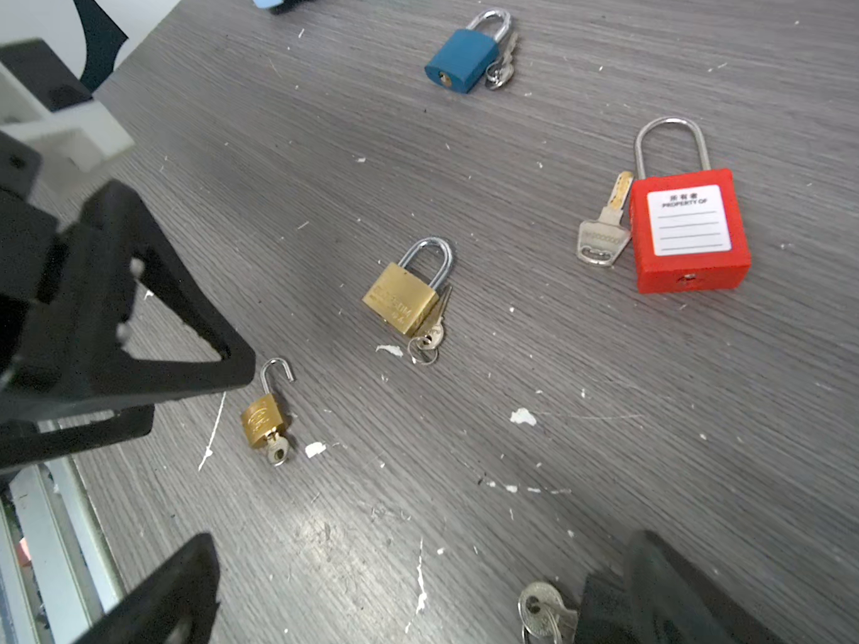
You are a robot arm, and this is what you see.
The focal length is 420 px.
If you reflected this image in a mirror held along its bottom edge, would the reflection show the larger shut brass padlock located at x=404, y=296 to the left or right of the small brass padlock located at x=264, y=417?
right
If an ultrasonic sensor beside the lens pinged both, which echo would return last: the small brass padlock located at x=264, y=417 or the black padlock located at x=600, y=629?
the small brass padlock
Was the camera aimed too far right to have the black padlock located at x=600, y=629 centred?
no
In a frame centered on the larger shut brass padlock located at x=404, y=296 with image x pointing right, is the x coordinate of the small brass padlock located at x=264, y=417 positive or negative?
negative
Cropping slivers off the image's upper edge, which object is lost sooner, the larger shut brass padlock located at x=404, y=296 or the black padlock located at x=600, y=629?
the larger shut brass padlock
